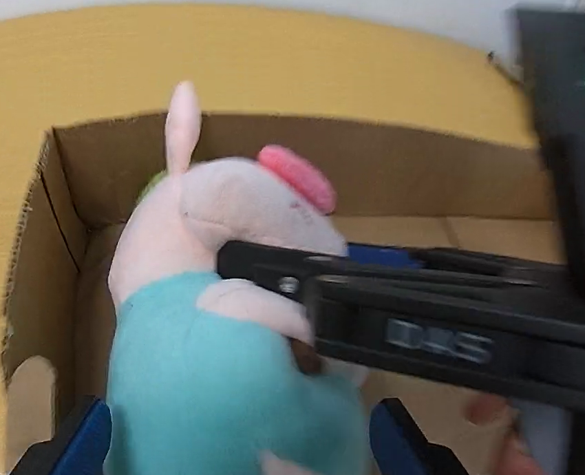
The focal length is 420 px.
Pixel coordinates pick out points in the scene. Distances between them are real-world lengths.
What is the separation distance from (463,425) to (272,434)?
0.532ft

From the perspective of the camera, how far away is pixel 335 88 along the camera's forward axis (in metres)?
0.476

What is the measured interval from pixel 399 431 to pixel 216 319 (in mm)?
67

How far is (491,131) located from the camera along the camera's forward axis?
0.504 meters

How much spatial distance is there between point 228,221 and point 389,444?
0.099m

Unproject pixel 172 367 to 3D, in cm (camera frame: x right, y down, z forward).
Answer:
(-3.6, 3.9, 12.1)

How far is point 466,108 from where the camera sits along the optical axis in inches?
20.82

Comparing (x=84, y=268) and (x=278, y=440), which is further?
(x=84, y=268)

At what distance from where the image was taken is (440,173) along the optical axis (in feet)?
0.987

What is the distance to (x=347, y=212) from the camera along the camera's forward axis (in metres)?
0.308

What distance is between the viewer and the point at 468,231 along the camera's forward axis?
1.102 feet

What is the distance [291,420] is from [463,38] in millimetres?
906

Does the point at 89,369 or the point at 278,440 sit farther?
the point at 89,369

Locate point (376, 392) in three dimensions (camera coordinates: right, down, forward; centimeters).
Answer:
(5.0, 8.7, 22.7)

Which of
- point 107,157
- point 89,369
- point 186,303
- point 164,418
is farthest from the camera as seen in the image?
point 107,157

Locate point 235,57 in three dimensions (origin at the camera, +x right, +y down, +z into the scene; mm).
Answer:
(-64, -223, 483)

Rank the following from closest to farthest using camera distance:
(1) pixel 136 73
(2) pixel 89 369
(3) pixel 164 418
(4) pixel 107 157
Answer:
(3) pixel 164 418 → (2) pixel 89 369 → (4) pixel 107 157 → (1) pixel 136 73

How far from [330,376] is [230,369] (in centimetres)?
3.7

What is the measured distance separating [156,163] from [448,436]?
0.234 metres

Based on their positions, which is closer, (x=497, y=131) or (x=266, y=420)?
(x=266, y=420)

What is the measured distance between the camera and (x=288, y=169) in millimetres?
203

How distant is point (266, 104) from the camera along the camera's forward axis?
419 mm

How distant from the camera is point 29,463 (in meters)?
0.071
